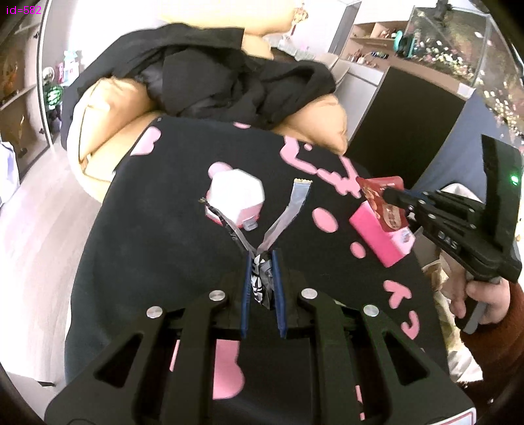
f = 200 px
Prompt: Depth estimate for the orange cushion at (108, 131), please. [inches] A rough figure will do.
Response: 12 inches

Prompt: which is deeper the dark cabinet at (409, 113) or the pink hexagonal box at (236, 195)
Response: the dark cabinet

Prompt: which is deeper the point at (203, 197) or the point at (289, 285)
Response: the point at (203, 197)

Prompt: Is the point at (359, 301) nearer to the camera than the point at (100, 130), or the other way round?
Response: the point at (359, 301)

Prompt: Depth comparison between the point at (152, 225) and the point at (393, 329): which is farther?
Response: the point at (152, 225)

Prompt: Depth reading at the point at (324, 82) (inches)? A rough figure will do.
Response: 17 inches

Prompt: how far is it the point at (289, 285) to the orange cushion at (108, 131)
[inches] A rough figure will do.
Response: 17 inches

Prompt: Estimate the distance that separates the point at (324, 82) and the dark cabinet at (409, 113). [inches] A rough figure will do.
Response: 13 inches

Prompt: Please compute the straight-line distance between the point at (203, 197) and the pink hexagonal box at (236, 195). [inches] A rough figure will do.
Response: 2 inches

